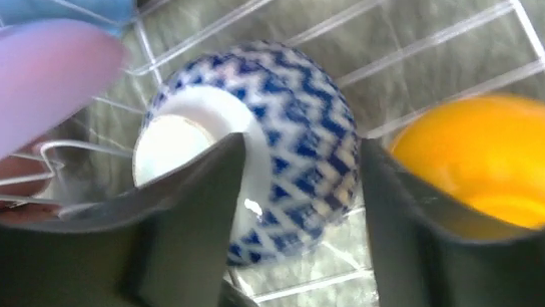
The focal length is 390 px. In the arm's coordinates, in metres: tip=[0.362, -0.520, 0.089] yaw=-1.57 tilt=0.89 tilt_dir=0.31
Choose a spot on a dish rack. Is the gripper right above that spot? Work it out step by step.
Dish rack: at (330, 288)
Where the gripper would land: (306, 142)
Error right in the image: about -0.013 m, after correcting for the viewing angle (in raw pixels, the point is right of the landing spot)
Error up in the image: about -0.097 m
Image right, in the arm's axes = (cos(yaw), sin(yaw)) = (cos(-1.57), sin(-1.57)) = (0.001, -1.000)
Image up, in the arm's axes = (-sin(yaw), cos(yaw)) = (1.000, 0.001)
Move = error right * image right + error up * image up = -0.013 * (0.001, -1.000) + (-0.097) * (1.000, 0.001) = (-0.097, 0.013) m
Target = tip + move = (0.362, -0.520) + (-0.097, 0.013) = (0.265, -0.507) m
Distance to move = sqrt((-0.097)^2 + 0.013^2) = 0.098 m
Lined up (within 0.02 m)? 0.098 >= 0.02, so no
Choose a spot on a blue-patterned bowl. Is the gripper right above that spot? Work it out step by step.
Blue-patterned bowl: at (262, 90)
Where the gripper would land: (306, 142)
Error right in the image: about -0.017 m
Error up in the image: about 0.020 m
Image right, in the arm's axes = (cos(yaw), sin(yaw)) = (cos(-1.57), sin(-1.57)) = (0.001, -1.000)
Image up, in the arm's axes = (-sin(yaw), cos(yaw)) = (1.000, 0.001)
Move = error right * image right + error up * image up = -0.017 * (0.001, -1.000) + 0.020 * (1.000, 0.001) = (0.020, 0.017) m
Target = tip + move = (0.362, -0.520) + (0.020, 0.017) = (0.382, -0.503) m
Distance to move = sqrt(0.020^2 + 0.017^2) = 0.026 m
Lined up (within 0.02 m)? 0.026 >= 0.02, so no
